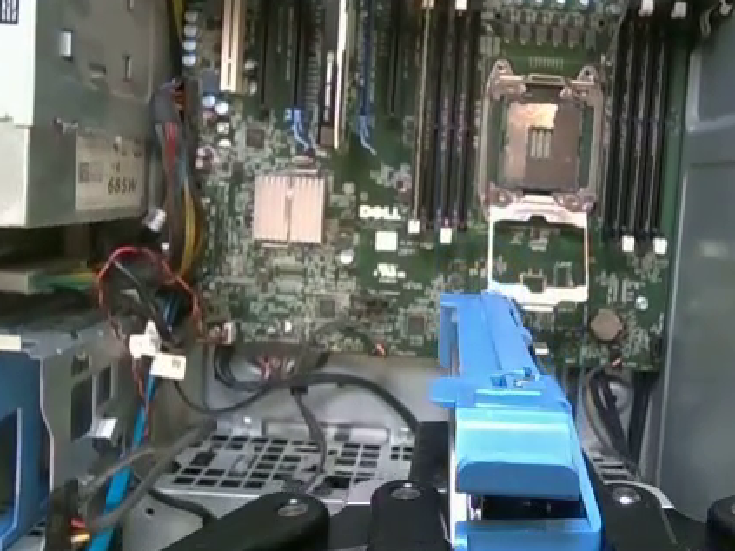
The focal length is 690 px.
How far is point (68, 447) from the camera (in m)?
0.34
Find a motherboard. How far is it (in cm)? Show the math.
Pixel: (442, 89)
Opposite edges: (198, 99), (680, 129)
Apparent size = sqrt((680 - 198)**2 + (129 - 99)**2) = 483 px
True size ~ 30.9 cm
Depth = focal length * true size / apparent size = 690 * 30.9 / 483 = 44.1 cm
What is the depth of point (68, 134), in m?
0.33
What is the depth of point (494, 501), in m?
0.11
